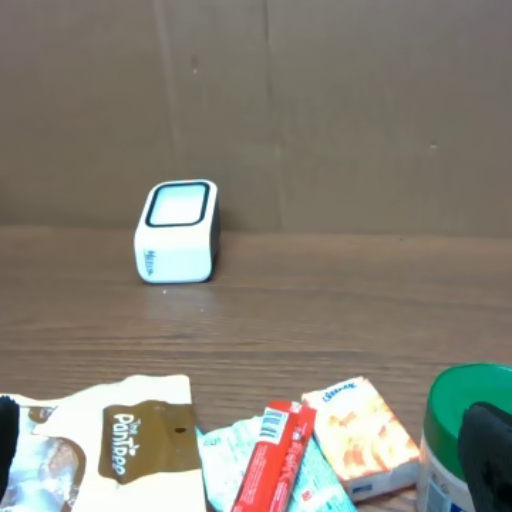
| required vertical end effector shift to the red packet at (288, 425), wrist frame | 15 cm down |
| measured fingertip distance to the green lid | 19 cm |
| the red packet at (288, 425) left-right relation to gripper | Right |
| lens-to-red packet at (288, 425) distance | 29 cm |
| tool tip to the green packet at (224, 445) | 22 cm |
